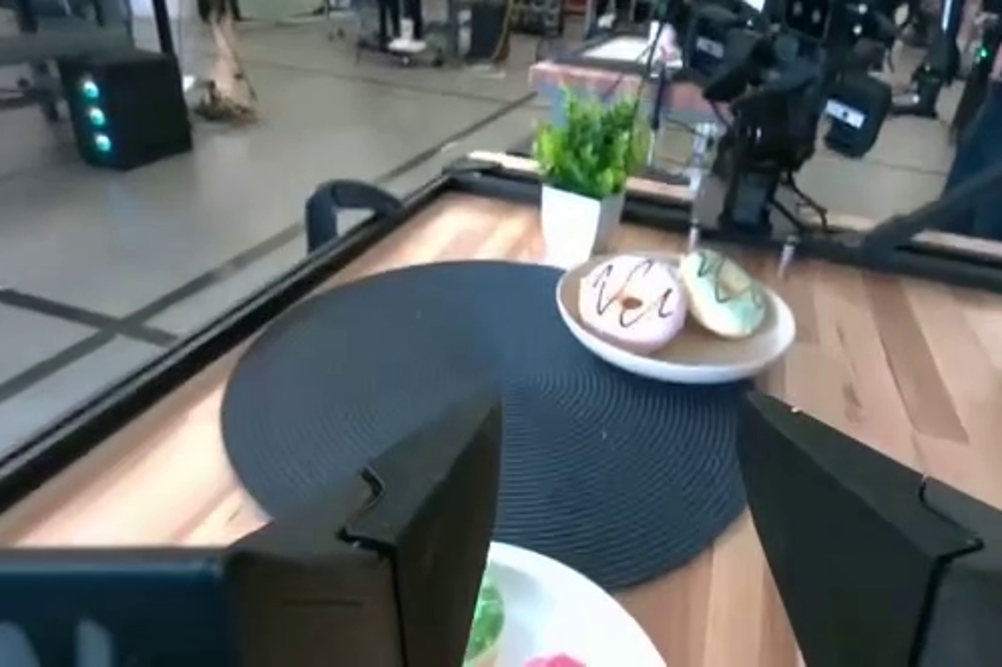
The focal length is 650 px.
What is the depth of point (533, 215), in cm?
78.2
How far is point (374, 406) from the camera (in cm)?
44.1
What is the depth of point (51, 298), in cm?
207.1
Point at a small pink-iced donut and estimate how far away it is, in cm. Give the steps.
Pixel: (631, 288)
Opposite edges: (586, 275), (683, 324)
Size in the image = √((683 − 586)² + (324 − 275)²) = 109 px
Actual size ≈ 8.7 cm
Depth = focal length × actual size ÷ size in the image = 650 × 8.7 ÷ 109 = 51.9 cm
